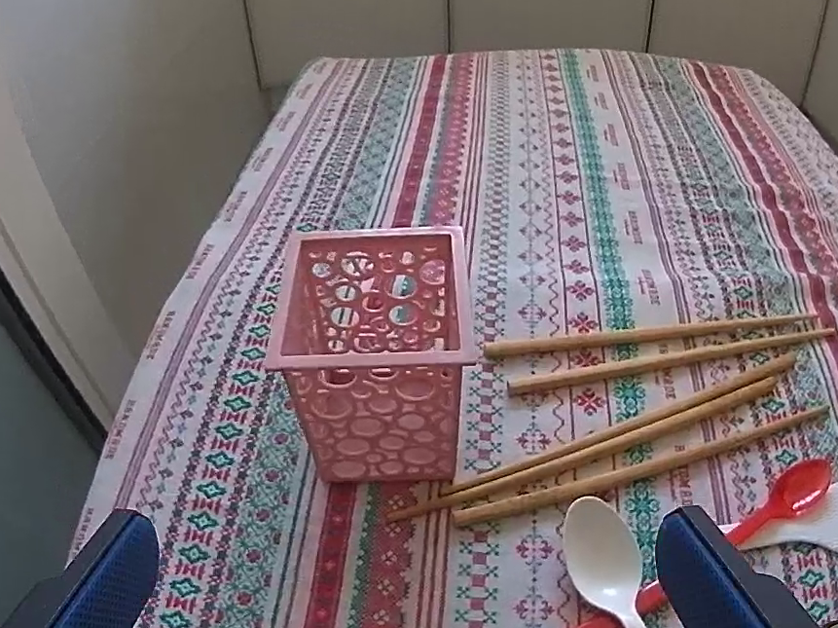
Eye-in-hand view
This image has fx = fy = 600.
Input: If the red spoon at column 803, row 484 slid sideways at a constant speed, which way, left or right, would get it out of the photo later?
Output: Left.
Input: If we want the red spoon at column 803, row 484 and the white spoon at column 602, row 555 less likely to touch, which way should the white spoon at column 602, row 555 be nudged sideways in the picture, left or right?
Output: Left.
